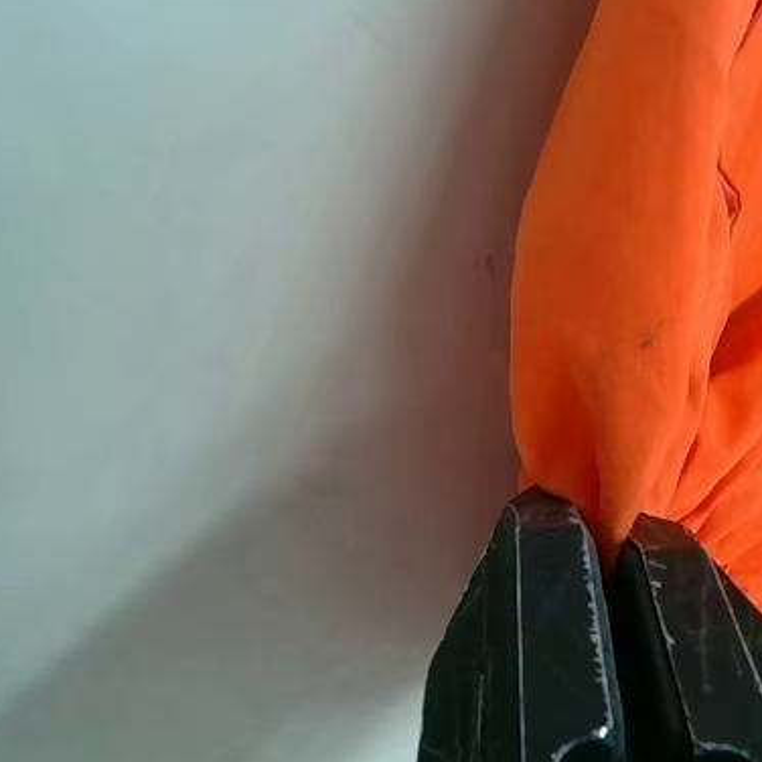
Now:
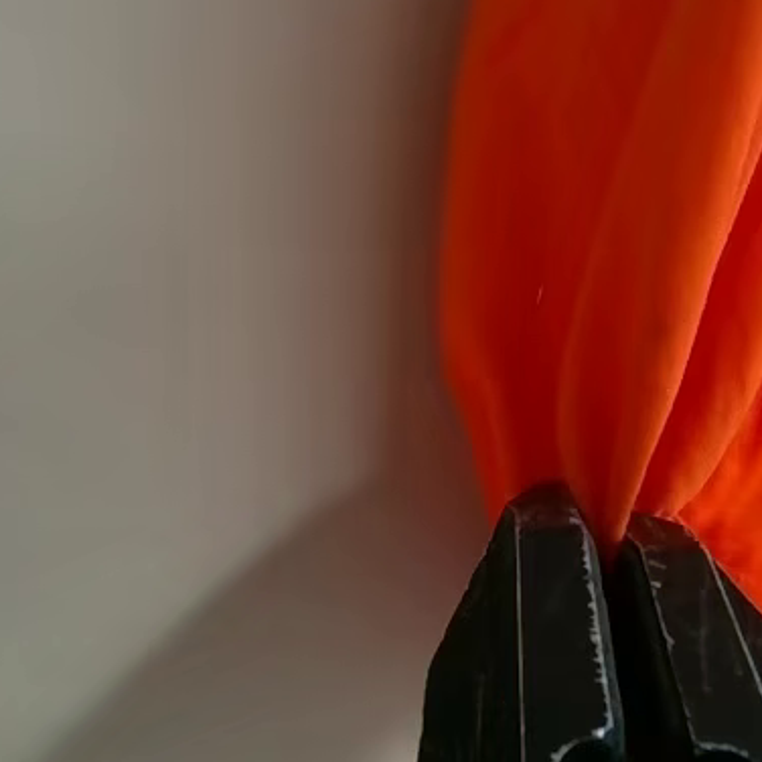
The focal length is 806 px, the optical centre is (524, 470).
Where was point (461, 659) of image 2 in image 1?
on the gripper
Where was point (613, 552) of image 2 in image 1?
on the gripper
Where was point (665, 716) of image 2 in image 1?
on the gripper
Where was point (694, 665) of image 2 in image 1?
on the gripper
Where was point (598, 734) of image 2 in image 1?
on the gripper
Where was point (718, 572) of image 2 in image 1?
on the gripper
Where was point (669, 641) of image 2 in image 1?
on the gripper
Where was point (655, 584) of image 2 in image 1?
on the gripper
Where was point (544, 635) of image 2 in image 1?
on the gripper
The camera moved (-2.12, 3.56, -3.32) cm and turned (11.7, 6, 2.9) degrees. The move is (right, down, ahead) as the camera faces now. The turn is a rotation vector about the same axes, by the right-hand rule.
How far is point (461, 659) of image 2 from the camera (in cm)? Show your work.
Same point in image 1: it moves with the camera, so can't triangulate
Depth by eye ≈ 6.8 cm
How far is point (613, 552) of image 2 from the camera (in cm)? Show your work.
Same point in image 1: it moves with the camera, so can't triangulate
Depth by eye ≈ 8.1 cm
